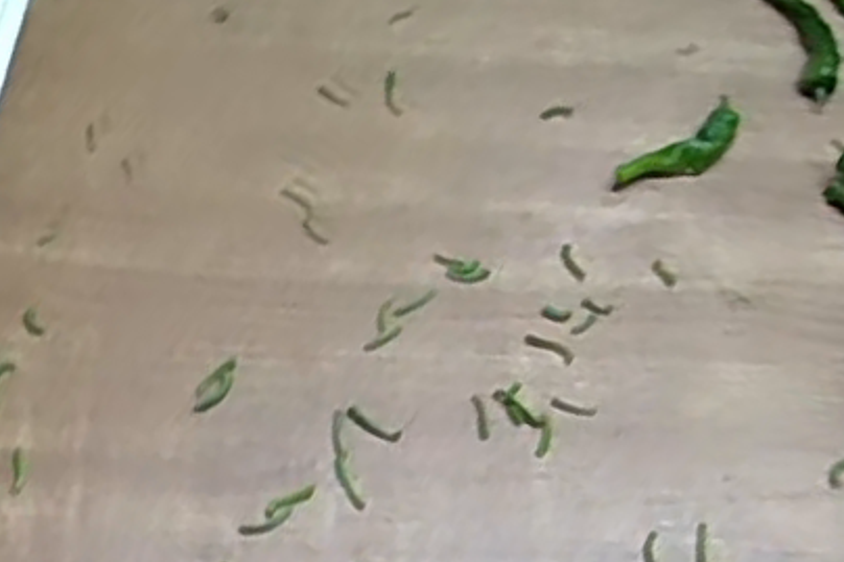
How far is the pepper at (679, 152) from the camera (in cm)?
82.6
